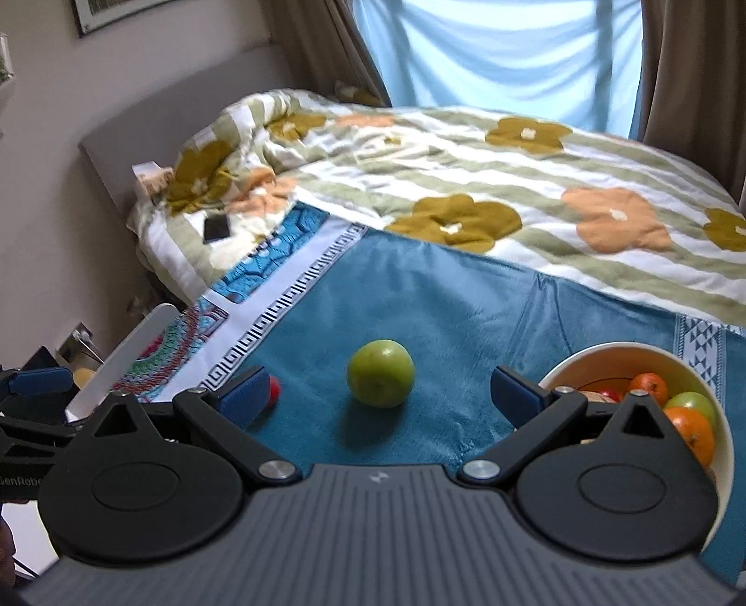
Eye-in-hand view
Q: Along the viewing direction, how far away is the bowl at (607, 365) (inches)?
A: The camera is 9.3 inches from the bowl at (607, 365).
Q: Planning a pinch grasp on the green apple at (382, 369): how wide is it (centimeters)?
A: Approximately 5.2 centimeters.
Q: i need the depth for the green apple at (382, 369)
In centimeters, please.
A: 25.4 centimeters, roughly.
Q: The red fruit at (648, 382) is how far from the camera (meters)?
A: About 0.203 meters from the camera.
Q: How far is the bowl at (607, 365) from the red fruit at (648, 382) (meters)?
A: My estimate is 0.042 meters.
